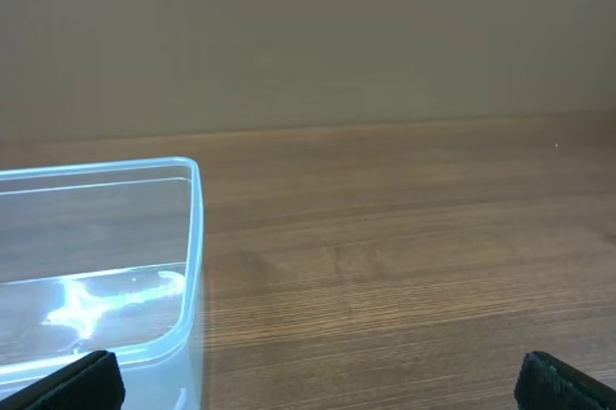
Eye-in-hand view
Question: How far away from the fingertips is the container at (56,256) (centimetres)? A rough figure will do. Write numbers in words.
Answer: thirty-six centimetres

